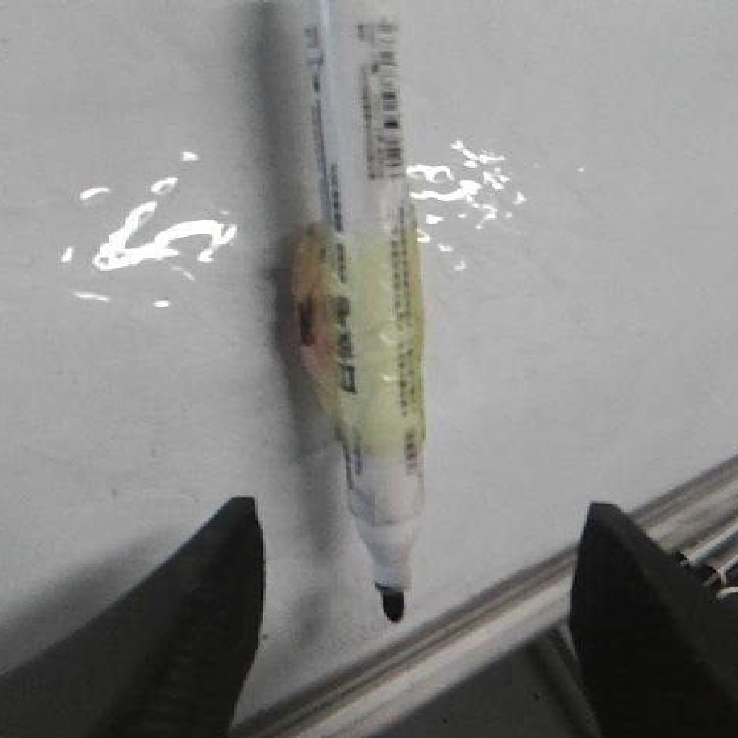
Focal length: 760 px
The pen near (355, 272) sits 4.9 centimetres from the gripper's fingertips.
The whiteboard near (666, 191) sits 15.1 centimetres from the gripper's fingertips.
